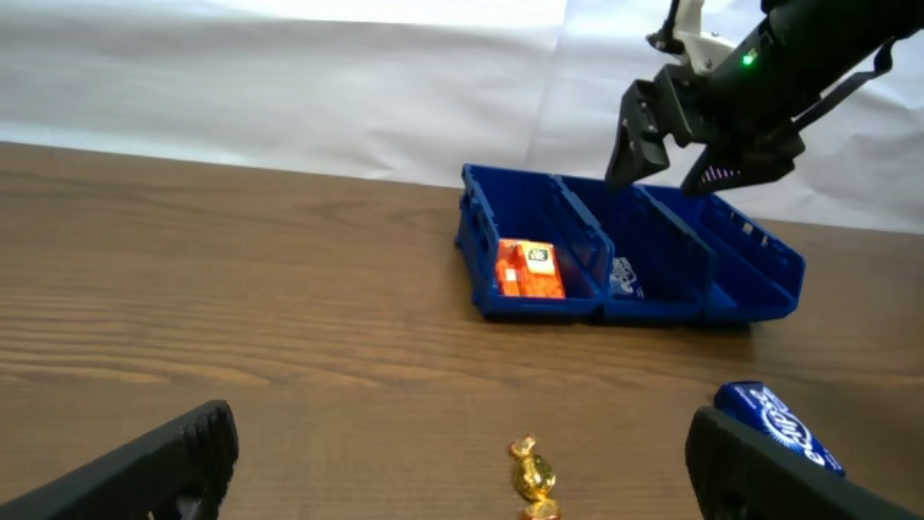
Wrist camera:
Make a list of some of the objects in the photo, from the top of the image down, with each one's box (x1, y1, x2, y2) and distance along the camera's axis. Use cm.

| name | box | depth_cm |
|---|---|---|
| blue plastic bin | [456, 165, 804, 324] | 48.5 |
| orange box | [495, 238, 565, 299] | 40.8 |
| blue snack package | [609, 257, 645, 299] | 45.8 |
| blue snack package | [715, 381, 846, 477] | 32.9 |
| gold wrapped candy | [510, 435, 560, 520] | 26.9 |

